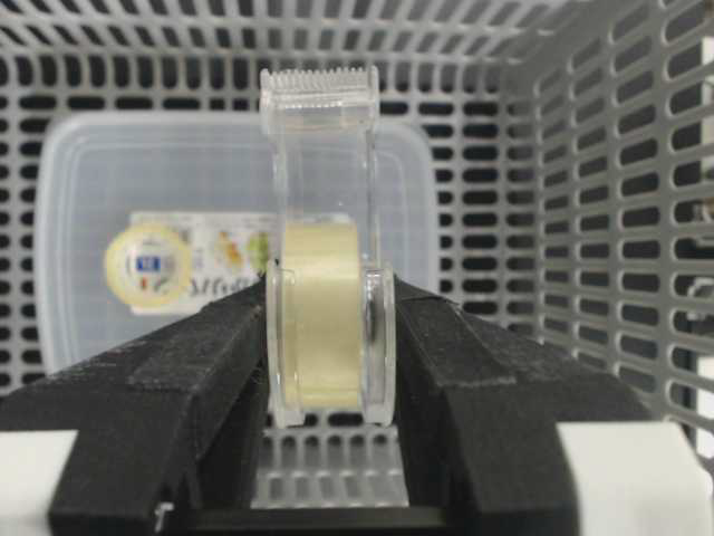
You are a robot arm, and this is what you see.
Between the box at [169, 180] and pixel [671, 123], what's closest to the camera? pixel [671, 123]
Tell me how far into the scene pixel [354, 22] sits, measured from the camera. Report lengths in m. 0.407m
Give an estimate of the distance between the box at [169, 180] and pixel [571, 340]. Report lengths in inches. 9.6in
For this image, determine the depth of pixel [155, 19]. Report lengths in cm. 39.7cm
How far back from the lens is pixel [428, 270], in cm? 38.7cm
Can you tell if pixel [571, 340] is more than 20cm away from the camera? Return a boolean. true
